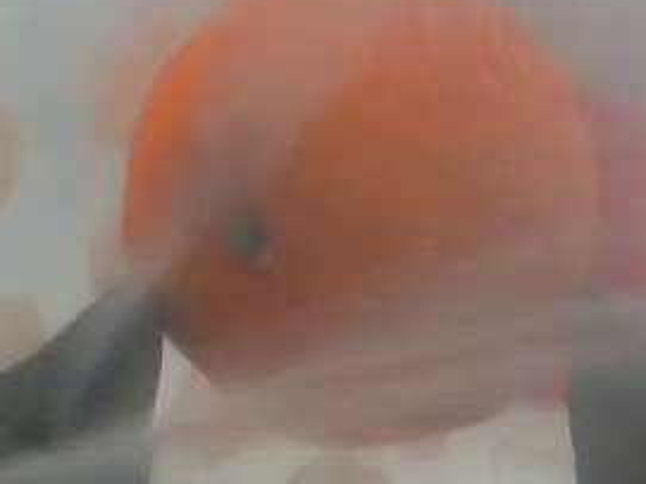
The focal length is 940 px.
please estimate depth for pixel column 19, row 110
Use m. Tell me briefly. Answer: About 0.358 metres from the camera.
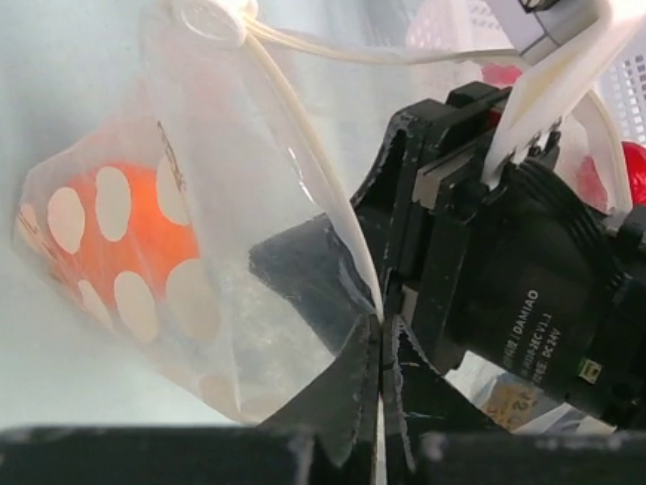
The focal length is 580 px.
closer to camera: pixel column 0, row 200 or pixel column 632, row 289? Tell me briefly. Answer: Pixel column 632, row 289 is nearer the lens.
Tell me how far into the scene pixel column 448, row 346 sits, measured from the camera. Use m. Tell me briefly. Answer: 0.172 metres from the camera.
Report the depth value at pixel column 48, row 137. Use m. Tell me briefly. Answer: Approximately 0.339 metres.
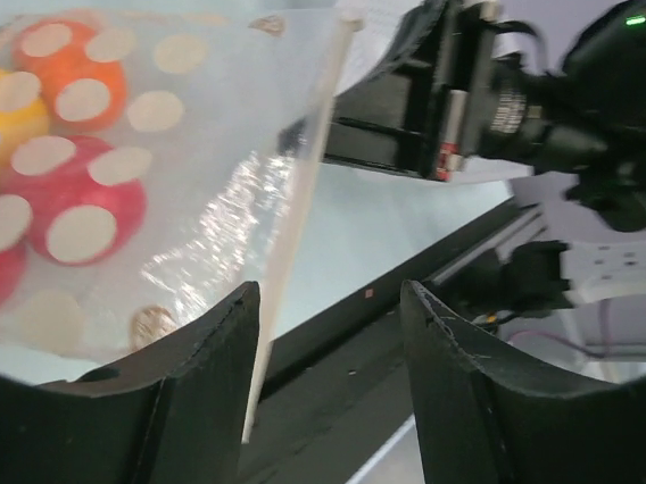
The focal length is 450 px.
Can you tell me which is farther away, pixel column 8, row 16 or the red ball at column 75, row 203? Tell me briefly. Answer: Pixel column 8, row 16 sits farther back.
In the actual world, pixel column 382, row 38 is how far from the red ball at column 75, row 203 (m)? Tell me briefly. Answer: Close to 0.508 metres.
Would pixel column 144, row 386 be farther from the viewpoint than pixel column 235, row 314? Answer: Nope.
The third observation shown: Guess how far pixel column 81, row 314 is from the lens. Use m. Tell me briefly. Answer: It's 0.193 metres away.
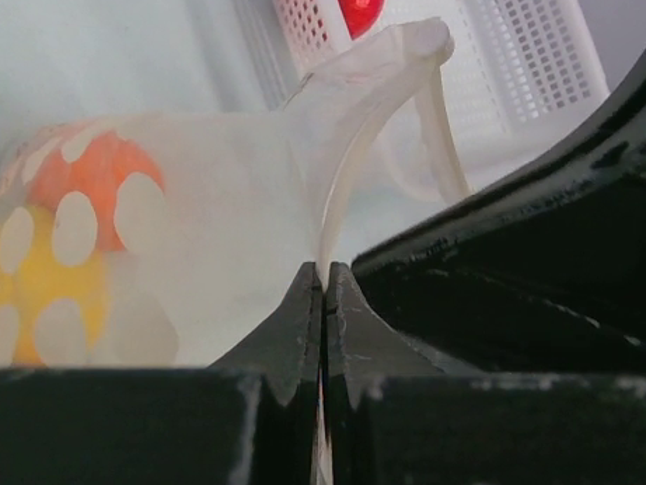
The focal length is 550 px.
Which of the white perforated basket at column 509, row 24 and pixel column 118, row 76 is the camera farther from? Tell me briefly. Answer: That's the white perforated basket at column 509, row 24.
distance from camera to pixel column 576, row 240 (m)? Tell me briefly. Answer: It's 0.130 metres away.
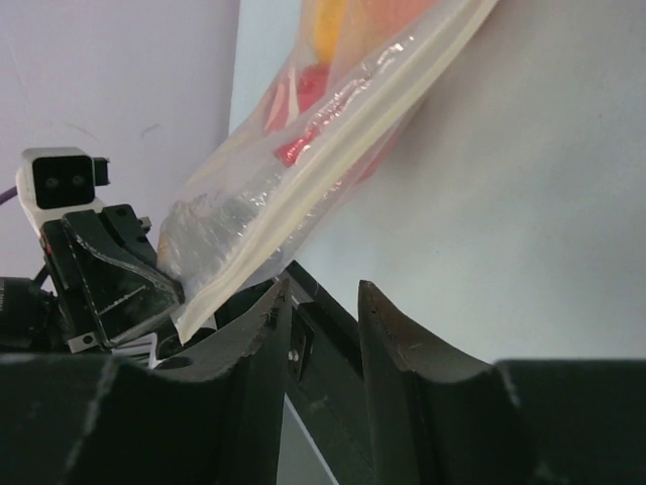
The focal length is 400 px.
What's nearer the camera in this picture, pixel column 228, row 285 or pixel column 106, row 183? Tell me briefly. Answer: The nearer one is pixel column 228, row 285.
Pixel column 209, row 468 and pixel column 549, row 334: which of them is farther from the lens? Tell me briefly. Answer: The more distant is pixel column 549, row 334.
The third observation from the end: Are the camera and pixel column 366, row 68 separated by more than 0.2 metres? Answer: Yep.
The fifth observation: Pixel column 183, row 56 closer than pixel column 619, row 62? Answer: Nope.
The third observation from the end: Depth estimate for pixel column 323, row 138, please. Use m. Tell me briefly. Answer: 0.242 metres.
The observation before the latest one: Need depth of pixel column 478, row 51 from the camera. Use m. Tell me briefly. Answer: It's 0.609 metres away.
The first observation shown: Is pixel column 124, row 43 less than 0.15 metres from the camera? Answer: Nope.
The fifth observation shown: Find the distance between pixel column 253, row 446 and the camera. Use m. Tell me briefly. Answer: Its depth is about 0.076 metres.
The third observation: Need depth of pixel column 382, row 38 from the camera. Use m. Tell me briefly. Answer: I'd estimate 0.600 metres.
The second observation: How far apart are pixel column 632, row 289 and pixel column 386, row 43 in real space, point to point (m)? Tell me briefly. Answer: roughly 0.374 metres
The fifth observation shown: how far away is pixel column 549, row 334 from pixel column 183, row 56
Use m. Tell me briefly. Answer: It comes to 0.635 metres.
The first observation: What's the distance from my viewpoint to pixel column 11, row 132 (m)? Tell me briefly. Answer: Around 0.361 metres.
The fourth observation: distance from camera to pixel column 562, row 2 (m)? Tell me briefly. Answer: I'd say 0.555 metres.
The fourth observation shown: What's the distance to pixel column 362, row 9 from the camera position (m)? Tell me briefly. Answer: 0.436 metres, roughly.
